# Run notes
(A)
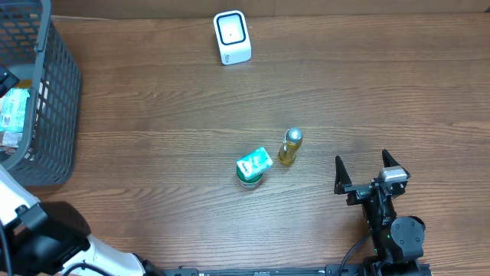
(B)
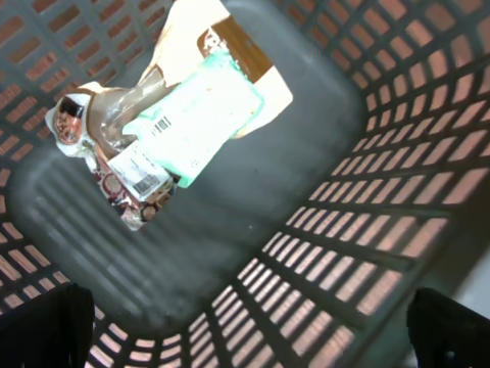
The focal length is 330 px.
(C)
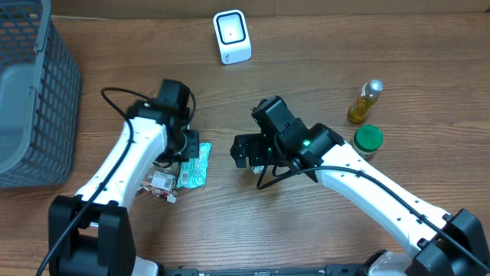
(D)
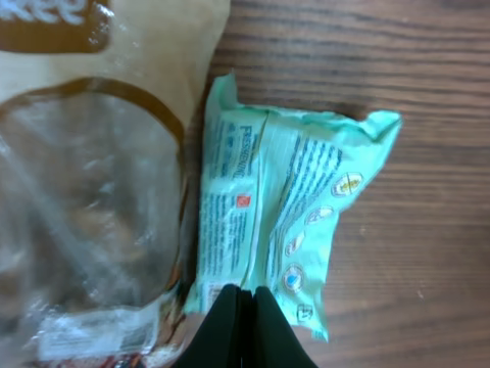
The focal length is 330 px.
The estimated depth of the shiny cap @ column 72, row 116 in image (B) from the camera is 303 mm.
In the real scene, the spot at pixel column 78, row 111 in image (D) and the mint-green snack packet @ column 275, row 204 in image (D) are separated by 76 mm, point to point.
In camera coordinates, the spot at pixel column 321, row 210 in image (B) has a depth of 301 mm.
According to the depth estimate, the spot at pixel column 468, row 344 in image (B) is 71 mm from the camera.
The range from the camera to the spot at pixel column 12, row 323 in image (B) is 68 mm.
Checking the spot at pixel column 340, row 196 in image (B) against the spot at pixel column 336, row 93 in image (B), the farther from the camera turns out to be the spot at pixel column 336, row 93 in image (B).
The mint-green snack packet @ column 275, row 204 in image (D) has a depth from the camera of 126 mm.
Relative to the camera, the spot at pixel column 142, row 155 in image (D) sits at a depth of 126 mm.
